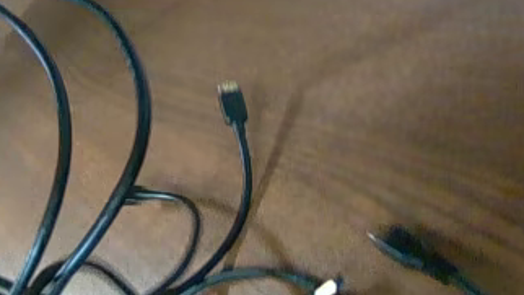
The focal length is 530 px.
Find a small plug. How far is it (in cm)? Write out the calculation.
Location: (399, 243)
Endpoints: (385, 234), (450, 278)
Size in pixels = sqrt((450 - 385)^2 + (278 - 234)^2) = 78 px
Real size: about 3.6 cm
Distance = focal length * real size / size in pixels = 530 * 3.6 / 78 = 24.5 cm
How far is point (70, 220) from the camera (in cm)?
45.7
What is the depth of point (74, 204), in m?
0.468
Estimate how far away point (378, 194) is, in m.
0.270
